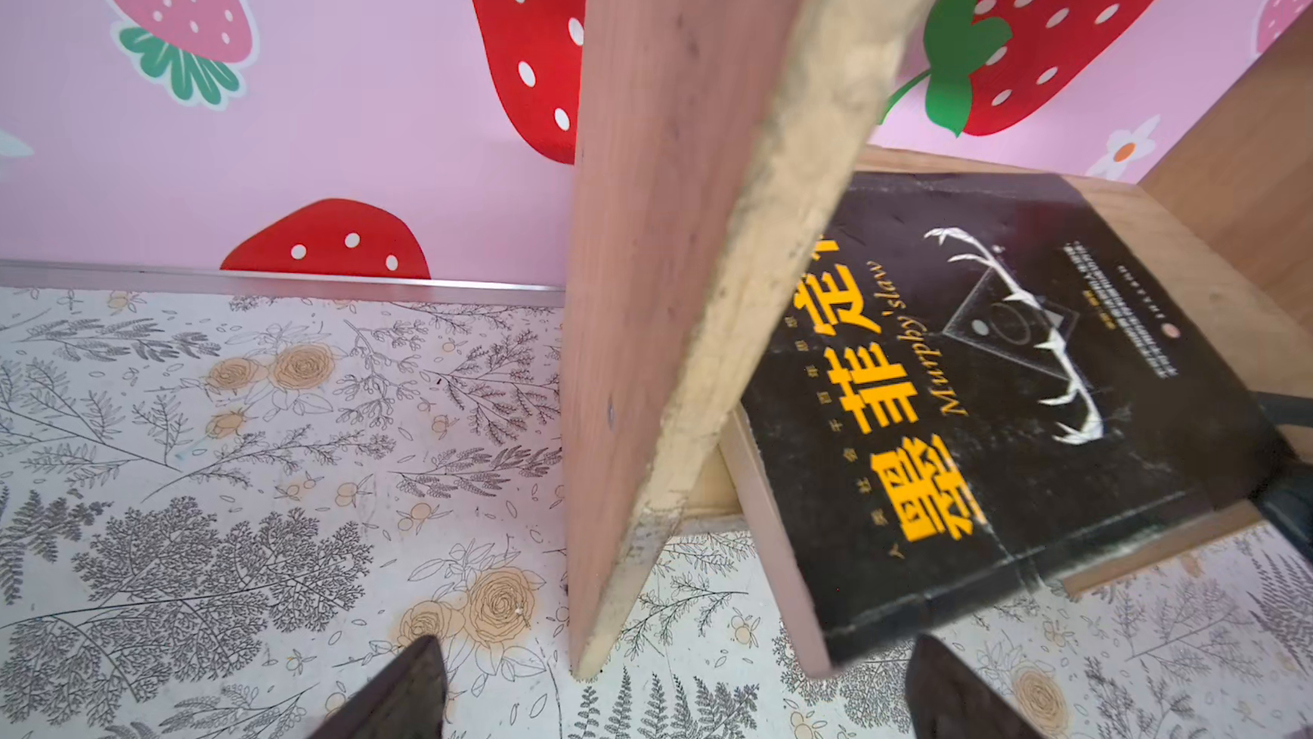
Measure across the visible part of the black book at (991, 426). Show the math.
True span: about 15.6 cm
Opposite edges: (890, 174), (1052, 576)
Apparent span = sqrt((1052 - 890)^2 + (576 - 174)^2) = 433 px
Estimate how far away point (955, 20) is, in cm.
37.6
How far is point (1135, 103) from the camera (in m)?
0.457
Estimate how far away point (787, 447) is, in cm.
13.3
